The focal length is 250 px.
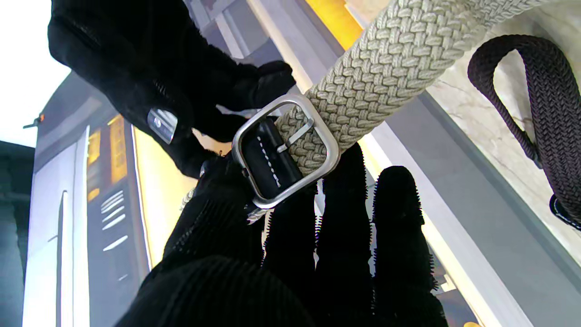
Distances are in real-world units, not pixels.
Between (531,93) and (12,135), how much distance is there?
7.921 feet

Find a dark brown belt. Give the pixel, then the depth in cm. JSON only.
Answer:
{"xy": [540, 104], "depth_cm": 19.0}

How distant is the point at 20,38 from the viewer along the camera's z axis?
2.861 feet

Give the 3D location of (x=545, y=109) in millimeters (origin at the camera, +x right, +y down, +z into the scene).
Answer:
(202, -49, 188)

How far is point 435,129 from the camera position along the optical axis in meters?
0.407

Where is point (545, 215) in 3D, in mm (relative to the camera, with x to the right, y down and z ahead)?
(329, 54, 306)

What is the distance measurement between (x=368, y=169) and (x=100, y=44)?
1.270ft

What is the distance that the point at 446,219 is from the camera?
14.28 inches

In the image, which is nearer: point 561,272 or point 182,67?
point 182,67

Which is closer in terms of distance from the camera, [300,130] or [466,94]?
[300,130]

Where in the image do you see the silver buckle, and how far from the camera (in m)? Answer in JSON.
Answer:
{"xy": [286, 150], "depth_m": 0.107}

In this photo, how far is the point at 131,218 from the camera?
59.2cm

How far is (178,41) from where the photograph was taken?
16.5 cm

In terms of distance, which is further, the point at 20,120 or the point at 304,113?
the point at 20,120

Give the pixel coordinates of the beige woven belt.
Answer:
[386, 64]

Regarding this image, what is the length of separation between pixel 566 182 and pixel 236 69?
0.289m

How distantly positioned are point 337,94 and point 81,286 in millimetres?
771

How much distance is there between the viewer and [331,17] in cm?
53.7

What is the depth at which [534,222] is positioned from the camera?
0.328 meters

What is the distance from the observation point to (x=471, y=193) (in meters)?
0.362
